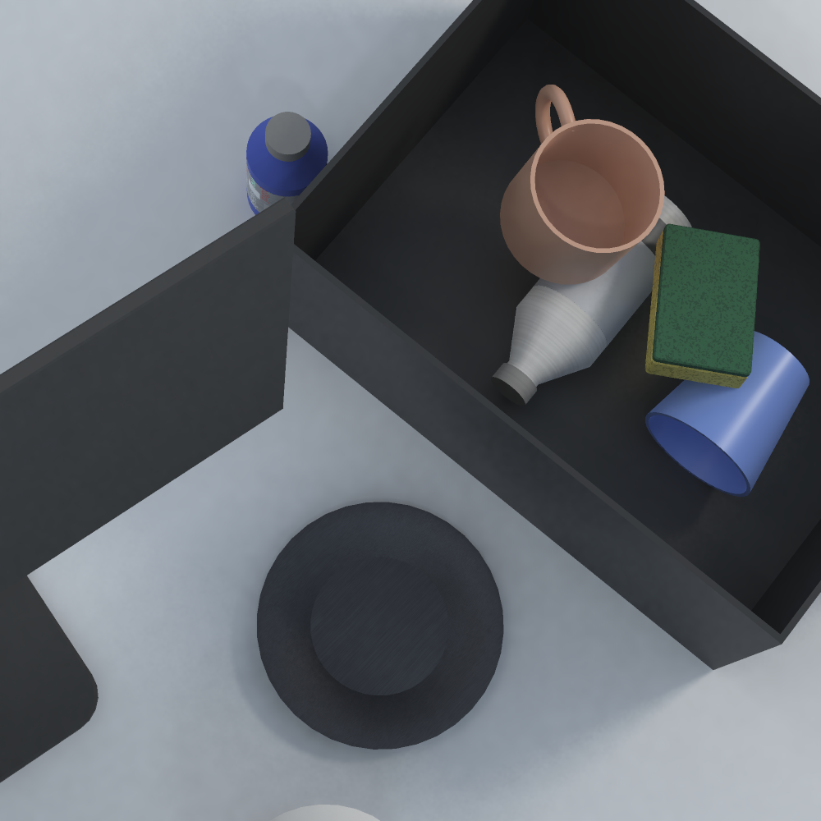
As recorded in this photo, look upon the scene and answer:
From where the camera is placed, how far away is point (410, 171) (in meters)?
1.33

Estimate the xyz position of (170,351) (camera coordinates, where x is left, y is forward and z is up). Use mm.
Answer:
(112, 861, 27)

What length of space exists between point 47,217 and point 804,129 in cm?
52.7

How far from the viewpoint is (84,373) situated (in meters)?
0.81

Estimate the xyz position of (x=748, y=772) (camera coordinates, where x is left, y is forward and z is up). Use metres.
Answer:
(-0.230, 1.253, -0.246)

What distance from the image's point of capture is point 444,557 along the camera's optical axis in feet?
4.13

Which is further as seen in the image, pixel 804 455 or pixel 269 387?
pixel 804 455

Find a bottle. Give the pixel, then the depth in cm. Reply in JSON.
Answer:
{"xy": [282, 159], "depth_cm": 121.7}

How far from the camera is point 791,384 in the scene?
124.1cm

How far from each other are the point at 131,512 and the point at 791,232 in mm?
516

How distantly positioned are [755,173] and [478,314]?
223 mm

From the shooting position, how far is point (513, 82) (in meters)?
1.35

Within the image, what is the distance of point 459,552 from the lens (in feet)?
4.12

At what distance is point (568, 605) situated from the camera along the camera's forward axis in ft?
4.16

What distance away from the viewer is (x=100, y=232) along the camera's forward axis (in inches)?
51.27

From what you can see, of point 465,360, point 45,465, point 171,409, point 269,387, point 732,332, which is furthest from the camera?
point 465,360

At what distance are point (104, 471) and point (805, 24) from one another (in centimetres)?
68.7

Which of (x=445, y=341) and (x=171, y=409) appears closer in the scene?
(x=171, y=409)

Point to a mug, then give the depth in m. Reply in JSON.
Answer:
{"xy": [580, 196], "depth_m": 1.255}
